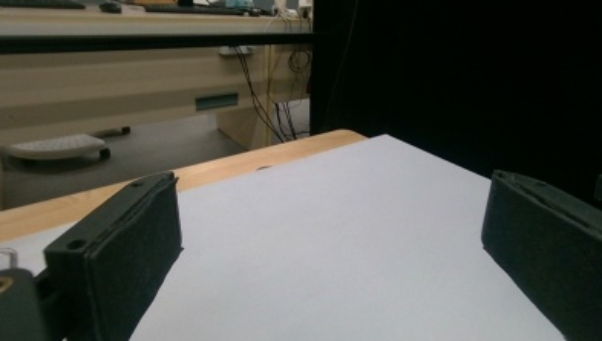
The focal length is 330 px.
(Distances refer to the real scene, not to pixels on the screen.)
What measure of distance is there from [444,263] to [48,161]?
6.574ft

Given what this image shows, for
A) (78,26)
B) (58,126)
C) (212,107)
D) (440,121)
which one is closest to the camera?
(78,26)

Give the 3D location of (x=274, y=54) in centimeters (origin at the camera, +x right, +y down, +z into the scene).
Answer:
(-12.9, -57.5, 162.5)

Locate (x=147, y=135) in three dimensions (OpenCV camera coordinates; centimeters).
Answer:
(-96.0, -22.2, 205.6)

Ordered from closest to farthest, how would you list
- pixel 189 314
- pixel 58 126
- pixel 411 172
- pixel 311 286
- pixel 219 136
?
pixel 189 314 → pixel 311 286 → pixel 411 172 → pixel 58 126 → pixel 219 136

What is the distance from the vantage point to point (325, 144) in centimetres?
62.6

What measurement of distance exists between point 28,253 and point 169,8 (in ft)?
4.805

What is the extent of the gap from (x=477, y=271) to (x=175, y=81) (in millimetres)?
1355

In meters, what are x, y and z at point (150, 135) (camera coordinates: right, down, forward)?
(-0.942, -0.222, 2.059)

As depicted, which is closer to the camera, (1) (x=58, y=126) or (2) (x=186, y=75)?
(1) (x=58, y=126)

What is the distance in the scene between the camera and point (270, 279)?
0.302 meters

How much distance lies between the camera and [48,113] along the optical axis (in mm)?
1166

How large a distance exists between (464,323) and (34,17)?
1388 mm

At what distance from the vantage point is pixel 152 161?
1777mm

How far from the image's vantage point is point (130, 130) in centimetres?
209.8

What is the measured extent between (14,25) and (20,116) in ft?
0.998

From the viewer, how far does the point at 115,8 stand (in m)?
1.247

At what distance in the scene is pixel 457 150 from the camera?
4.489 feet

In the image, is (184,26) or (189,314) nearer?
(189,314)

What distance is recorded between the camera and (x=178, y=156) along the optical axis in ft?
6.049

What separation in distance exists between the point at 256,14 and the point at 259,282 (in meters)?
1.556

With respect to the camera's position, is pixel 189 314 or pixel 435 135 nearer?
pixel 189 314

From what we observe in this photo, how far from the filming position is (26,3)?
1.181 m
